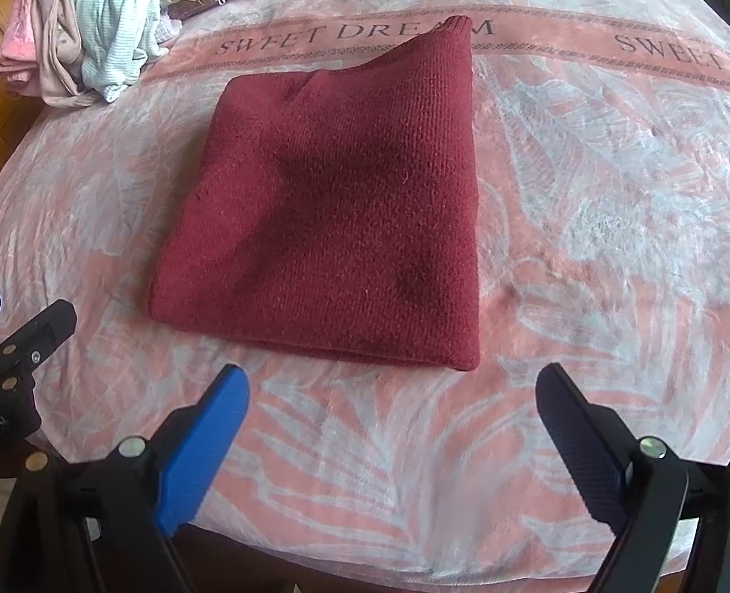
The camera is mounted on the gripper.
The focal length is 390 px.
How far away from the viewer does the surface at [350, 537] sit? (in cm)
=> 21.1
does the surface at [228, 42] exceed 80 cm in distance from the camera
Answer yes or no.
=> No
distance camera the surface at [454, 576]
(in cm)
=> 19.9
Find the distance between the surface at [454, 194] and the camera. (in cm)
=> 21.9
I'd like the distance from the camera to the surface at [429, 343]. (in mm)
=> 213
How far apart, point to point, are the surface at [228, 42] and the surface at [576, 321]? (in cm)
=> 61.6
